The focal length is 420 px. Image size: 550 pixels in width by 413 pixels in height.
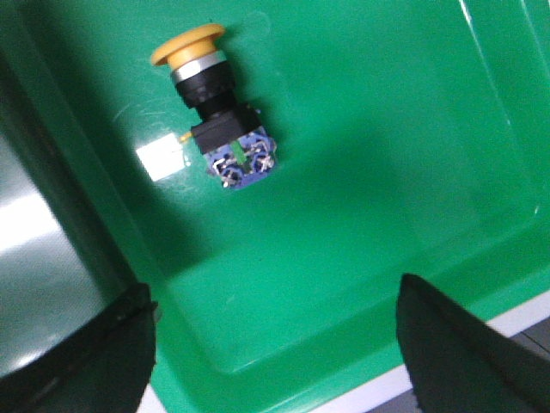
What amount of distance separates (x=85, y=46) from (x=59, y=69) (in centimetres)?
1.8

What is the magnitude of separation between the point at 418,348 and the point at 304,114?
160 millimetres

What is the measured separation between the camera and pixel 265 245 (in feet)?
0.811

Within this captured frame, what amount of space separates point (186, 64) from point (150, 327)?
13.2cm

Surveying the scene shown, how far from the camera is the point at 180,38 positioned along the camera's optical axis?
0.194m

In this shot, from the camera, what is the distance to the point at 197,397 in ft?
0.754

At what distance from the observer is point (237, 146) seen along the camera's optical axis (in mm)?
209

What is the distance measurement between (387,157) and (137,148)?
141mm

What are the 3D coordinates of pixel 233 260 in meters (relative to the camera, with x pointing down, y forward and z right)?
(0.037, 0.246, -0.023)

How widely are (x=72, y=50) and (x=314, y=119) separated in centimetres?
13.2

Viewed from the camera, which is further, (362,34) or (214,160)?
(362,34)

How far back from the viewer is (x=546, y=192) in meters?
0.259

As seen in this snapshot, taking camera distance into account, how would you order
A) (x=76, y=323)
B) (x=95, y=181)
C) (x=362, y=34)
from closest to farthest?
(x=76, y=323) < (x=95, y=181) < (x=362, y=34)

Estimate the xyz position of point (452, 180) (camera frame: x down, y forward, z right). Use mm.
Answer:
(-10, 253, 107)

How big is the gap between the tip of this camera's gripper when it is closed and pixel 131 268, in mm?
99

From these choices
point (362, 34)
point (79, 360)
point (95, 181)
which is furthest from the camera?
point (362, 34)

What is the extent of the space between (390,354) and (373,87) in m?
0.147

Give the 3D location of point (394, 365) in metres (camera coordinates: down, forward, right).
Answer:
(0.090, 0.229, 0.065)

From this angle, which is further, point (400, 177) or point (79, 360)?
point (400, 177)

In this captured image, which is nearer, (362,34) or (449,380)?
(449,380)

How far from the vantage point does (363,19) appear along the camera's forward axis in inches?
9.19

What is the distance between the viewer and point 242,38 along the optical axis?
22.8 cm

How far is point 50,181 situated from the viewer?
0.566 ft

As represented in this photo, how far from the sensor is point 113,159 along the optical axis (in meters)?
0.230

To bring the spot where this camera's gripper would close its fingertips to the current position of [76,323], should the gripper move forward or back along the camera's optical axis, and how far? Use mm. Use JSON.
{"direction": "forward", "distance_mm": 61}

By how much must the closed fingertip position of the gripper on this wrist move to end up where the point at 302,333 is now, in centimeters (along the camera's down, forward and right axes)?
(5.0, 13.9, 1.5)

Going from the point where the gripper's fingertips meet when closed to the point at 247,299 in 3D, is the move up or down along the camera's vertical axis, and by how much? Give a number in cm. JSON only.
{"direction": "down", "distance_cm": 2.9}
